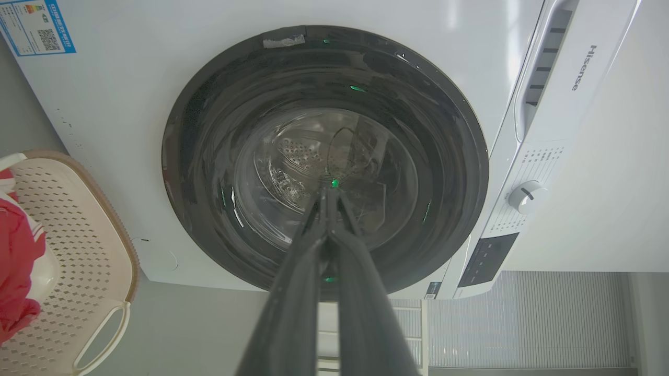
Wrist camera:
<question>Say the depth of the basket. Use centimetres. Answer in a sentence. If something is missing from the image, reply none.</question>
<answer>The camera's distance to the basket comes out to 41.9 cm.</answer>
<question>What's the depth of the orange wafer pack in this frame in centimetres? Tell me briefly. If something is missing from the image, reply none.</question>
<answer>none</answer>
